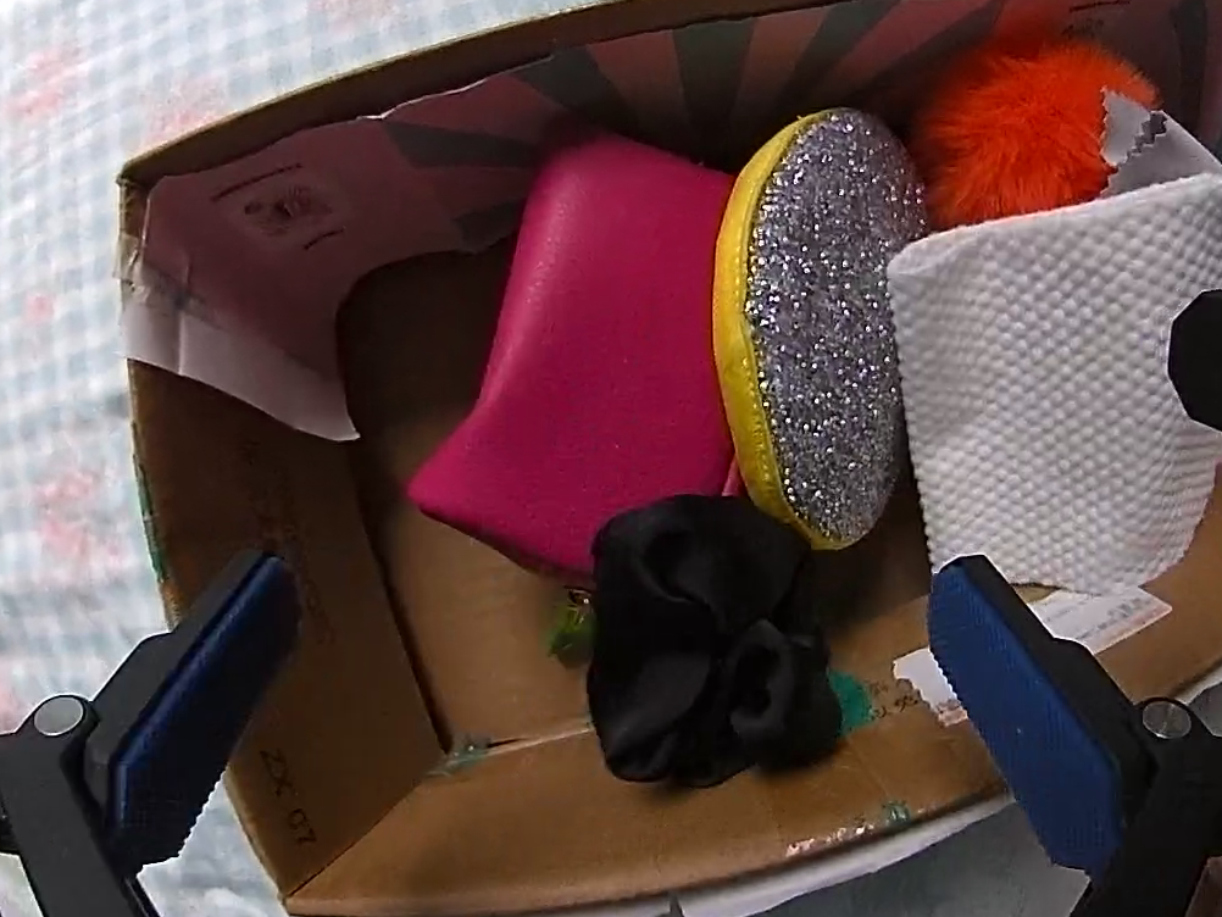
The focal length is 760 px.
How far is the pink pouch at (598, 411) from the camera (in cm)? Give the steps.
True size: about 8.9 cm
Endpoints: (535, 565), (699, 168)
Apparent size = sqrt((699 - 535)^2 + (565 - 168)^2) = 430 px
Distance from the camera = focal length * true size / apparent size = 760 * 8.9 / 430 = 15.7 cm
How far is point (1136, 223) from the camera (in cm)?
12.7
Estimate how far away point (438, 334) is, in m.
0.219
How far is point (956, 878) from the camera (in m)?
0.179
